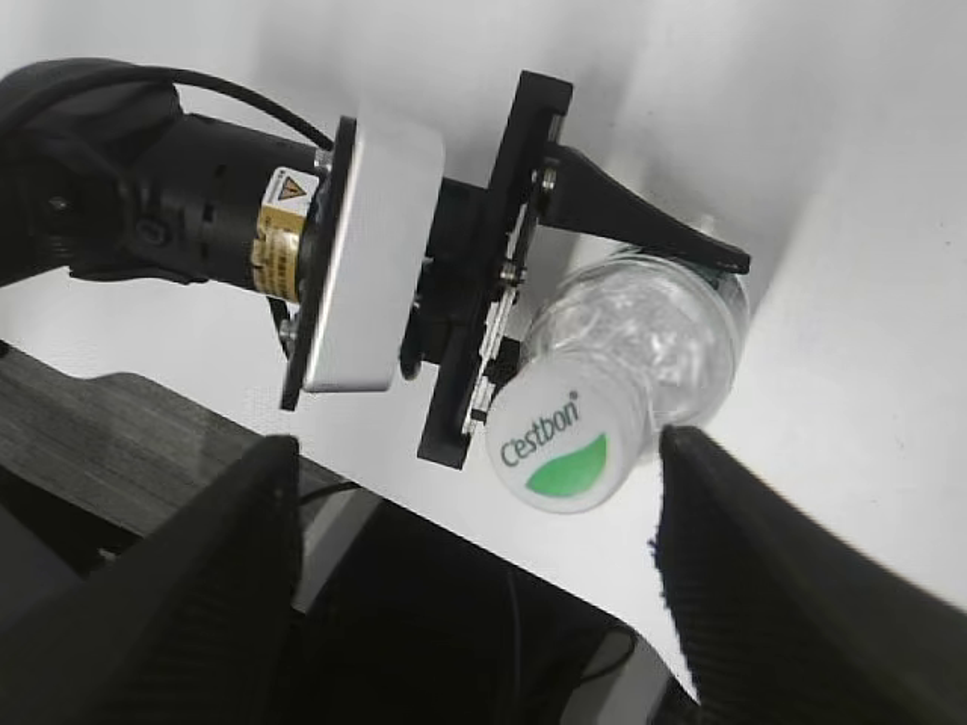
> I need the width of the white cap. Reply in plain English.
The white cap is roughly 3.1 centimetres across.
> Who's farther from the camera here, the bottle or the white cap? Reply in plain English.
Of the bottle and the white cap, the camera is farther from the bottle.
